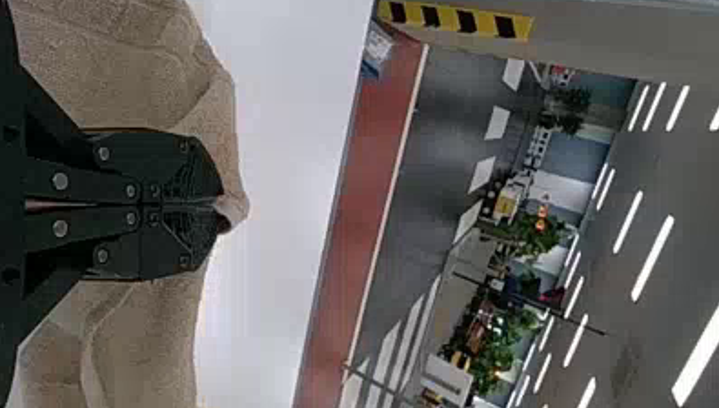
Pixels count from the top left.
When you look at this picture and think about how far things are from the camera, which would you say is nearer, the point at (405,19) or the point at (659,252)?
the point at (405,19)
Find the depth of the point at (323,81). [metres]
~0.49 m
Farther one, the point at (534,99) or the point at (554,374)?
the point at (534,99)
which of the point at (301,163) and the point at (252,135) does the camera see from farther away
the point at (301,163)
